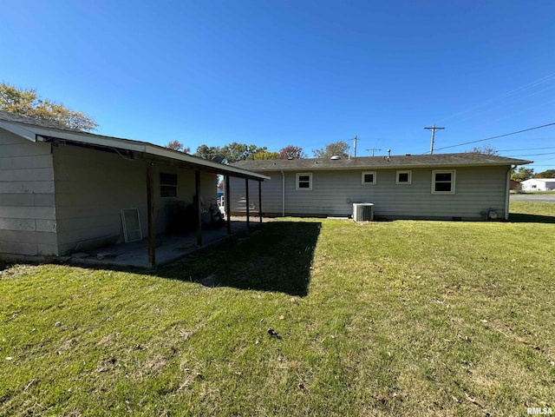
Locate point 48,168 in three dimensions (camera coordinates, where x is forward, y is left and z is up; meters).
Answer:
(4.68, 4.52, 0.80)

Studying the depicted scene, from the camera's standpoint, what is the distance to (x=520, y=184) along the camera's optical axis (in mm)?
53188

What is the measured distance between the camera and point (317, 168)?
475 inches

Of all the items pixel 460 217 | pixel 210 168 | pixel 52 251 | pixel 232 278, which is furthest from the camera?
pixel 460 217

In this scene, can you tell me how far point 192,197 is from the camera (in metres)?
9.61

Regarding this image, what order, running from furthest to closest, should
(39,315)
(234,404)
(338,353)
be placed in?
(39,315)
(338,353)
(234,404)

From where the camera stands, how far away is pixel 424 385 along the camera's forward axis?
5.80 ft

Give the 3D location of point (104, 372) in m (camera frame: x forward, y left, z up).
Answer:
(1.88, 1.38, -1.30)

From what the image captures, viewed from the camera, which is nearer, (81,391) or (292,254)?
(81,391)

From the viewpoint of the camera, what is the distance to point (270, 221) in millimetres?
11461

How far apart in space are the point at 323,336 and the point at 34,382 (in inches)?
92.3

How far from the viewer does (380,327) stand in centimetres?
255

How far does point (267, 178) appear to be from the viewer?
10727 millimetres

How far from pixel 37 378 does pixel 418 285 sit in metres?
4.45

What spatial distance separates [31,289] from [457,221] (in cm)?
1377

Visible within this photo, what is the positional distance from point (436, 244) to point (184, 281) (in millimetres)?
6291

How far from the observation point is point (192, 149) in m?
48.2

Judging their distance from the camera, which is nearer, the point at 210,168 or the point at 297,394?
the point at 297,394

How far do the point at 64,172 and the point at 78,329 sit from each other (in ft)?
12.9

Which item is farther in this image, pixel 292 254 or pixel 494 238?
pixel 494 238

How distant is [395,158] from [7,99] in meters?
34.6

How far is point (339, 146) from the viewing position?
43.2m

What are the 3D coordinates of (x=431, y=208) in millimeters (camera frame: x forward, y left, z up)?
(11258, -7324, -21)
